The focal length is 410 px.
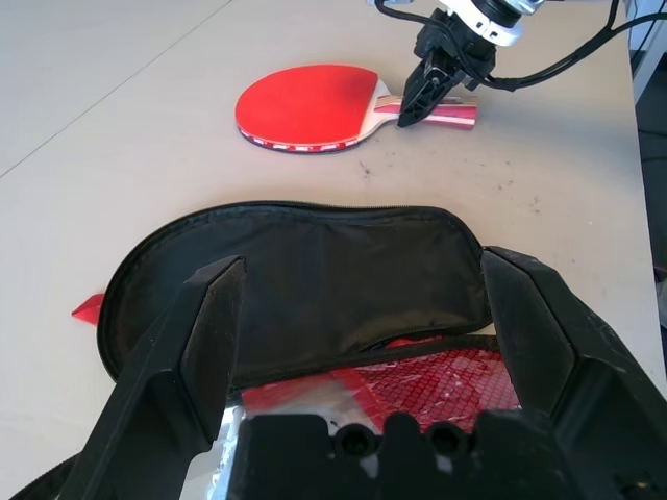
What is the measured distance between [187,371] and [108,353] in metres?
0.228

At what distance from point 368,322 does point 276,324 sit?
63mm

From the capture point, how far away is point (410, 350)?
0.253 m

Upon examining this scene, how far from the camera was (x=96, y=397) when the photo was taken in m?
0.254

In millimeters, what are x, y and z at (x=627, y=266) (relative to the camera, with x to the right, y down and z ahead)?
(216, 11, 301)

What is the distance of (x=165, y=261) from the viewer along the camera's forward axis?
12.62 inches

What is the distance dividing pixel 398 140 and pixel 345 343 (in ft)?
0.755

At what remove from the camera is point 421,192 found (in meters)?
0.362

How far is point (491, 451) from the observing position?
6.1cm

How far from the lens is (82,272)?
0.318 meters

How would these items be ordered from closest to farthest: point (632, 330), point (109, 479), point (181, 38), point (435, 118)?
point (109, 479) → point (632, 330) → point (435, 118) → point (181, 38)

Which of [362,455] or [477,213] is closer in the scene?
[362,455]

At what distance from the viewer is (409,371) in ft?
0.797

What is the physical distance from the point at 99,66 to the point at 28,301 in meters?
0.376

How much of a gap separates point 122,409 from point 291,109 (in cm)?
41.4

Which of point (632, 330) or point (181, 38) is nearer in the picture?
point (632, 330)

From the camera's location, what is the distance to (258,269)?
31.3 cm

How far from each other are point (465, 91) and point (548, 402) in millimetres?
444

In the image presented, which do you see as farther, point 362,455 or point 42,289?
point 42,289

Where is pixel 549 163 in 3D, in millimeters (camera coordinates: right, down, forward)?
(199, -82, 378)

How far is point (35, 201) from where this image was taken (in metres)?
0.374

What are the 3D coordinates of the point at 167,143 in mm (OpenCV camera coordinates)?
(-172, -112, 423)

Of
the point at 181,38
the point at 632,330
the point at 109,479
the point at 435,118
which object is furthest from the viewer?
the point at 181,38
